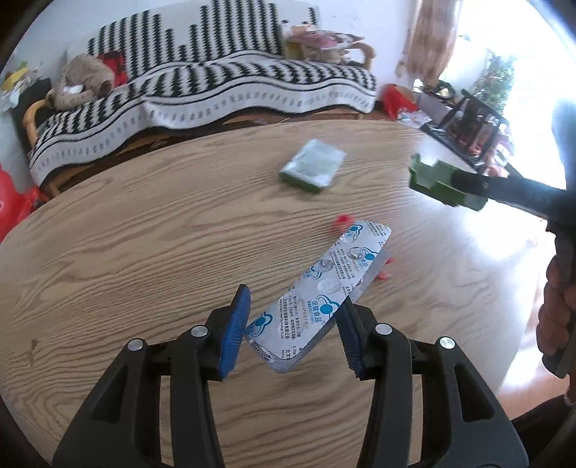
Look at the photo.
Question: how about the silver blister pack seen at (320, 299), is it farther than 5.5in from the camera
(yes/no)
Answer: no

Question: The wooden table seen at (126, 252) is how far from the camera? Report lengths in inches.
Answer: 7.6

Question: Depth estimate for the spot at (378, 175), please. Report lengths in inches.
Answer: 12.2

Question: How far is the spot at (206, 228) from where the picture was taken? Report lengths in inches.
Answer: 8.7

